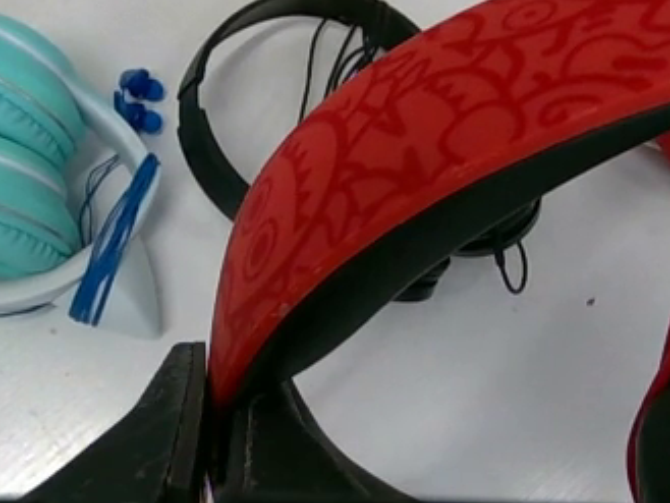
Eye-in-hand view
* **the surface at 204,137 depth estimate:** 0.366 m
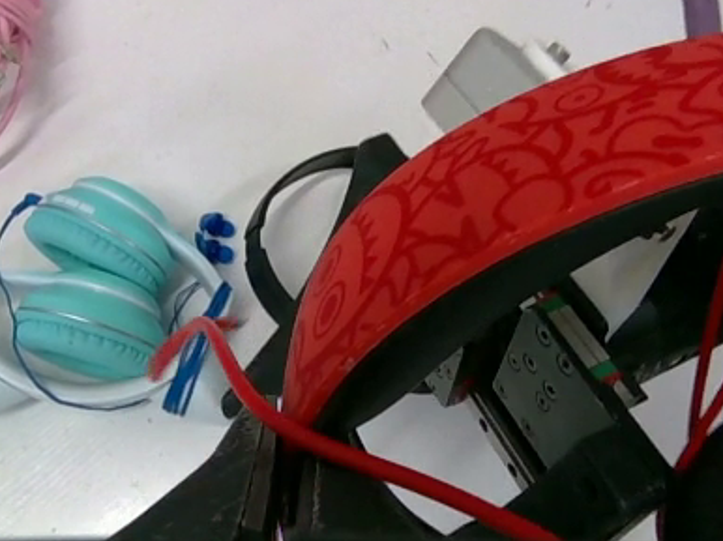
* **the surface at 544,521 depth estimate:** 0.198 m
